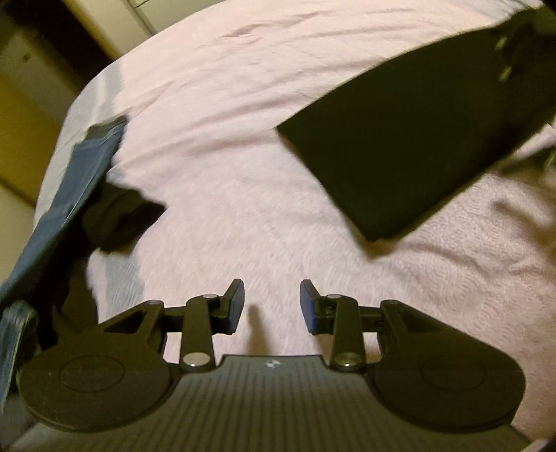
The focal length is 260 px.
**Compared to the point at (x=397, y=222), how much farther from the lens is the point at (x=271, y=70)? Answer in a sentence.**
The point at (x=271, y=70) is 14.9 cm farther back.

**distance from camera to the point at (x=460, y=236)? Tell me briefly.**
Close to 17.4 cm.

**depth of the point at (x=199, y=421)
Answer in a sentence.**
That's 4.1 cm.

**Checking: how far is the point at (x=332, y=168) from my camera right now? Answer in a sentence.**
Its depth is about 22.2 cm.

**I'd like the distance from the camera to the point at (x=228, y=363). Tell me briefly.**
About 6.1 cm from the camera.

